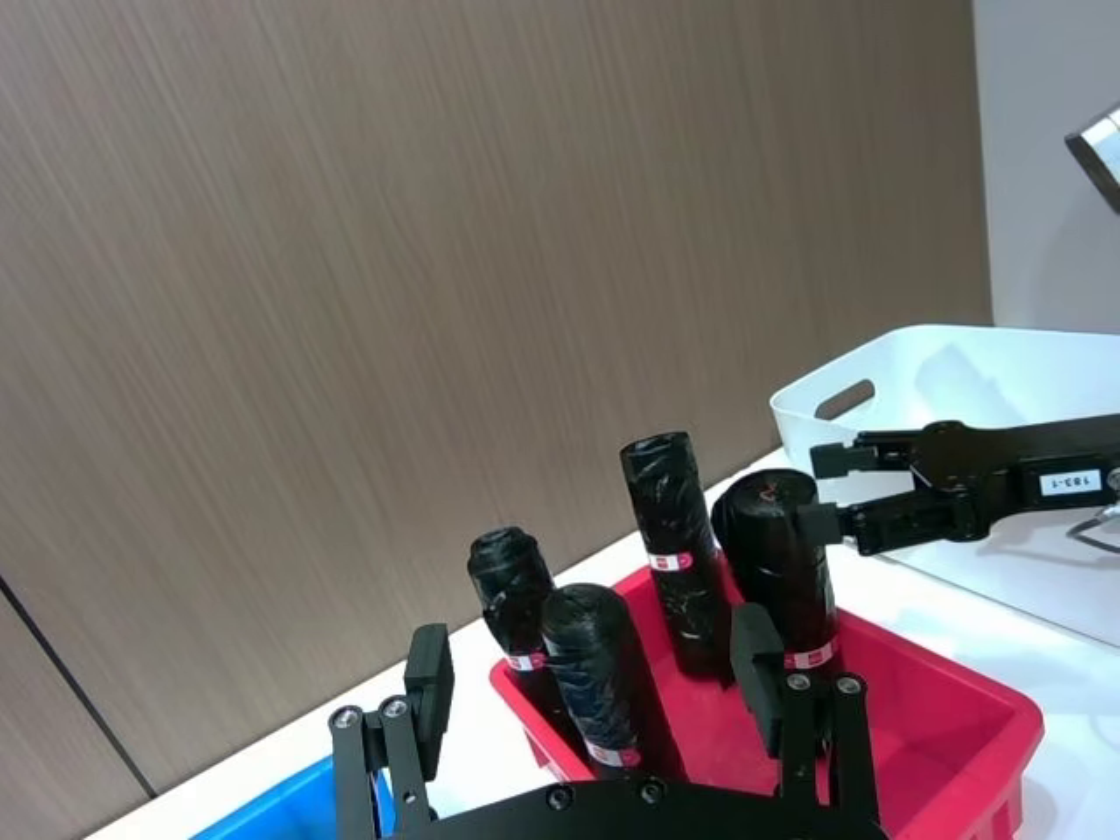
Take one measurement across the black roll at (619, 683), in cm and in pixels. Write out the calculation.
Real span ≈ 4.1 cm
Endpoints: (566, 703), (650, 672)
Span in pixels = √((650 − 566)² + (703 − 672)²) = 90 px
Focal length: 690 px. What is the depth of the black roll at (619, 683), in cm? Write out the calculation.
Depth = focal length × real span / span in pixels = 690 × 4.1 / 90 = 31.4 cm
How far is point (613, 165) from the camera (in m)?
0.59
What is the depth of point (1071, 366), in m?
0.52
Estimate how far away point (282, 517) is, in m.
0.52
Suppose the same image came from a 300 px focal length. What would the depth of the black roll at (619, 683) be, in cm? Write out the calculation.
Depth = focal length × real span / span in pixels = 300 × 4.1 / 90 = 13.7 cm
